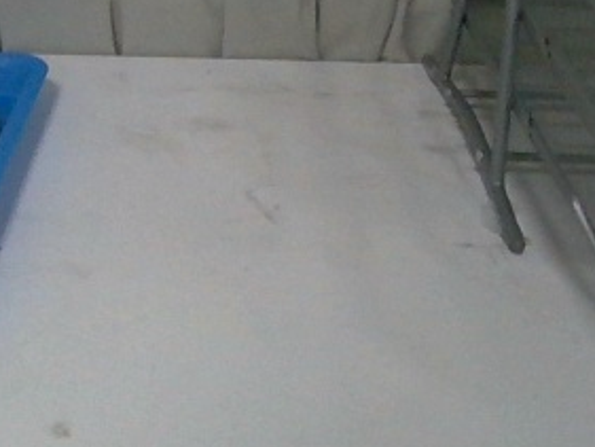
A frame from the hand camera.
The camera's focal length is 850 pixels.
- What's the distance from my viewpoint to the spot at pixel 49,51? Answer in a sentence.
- From where the picture was taken, the spot at pixel 49,51 is about 28.9 inches away.
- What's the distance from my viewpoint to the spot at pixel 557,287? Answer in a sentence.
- From where the picture was taken, the spot at pixel 557,287 is about 21.1 inches away.
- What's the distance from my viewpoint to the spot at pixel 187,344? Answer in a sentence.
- From where the picture was taken, the spot at pixel 187,344 is about 18.6 inches away.
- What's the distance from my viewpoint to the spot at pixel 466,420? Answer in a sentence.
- From where the picture was taken, the spot at pixel 466,420 is about 17.6 inches away.
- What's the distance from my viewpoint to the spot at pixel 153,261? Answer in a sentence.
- From where the picture was taken, the spot at pixel 153,261 is about 20.7 inches away.
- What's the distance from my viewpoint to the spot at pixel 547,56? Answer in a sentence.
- From where the picture was taken, the spot at pixel 547,56 is about 21.2 inches away.
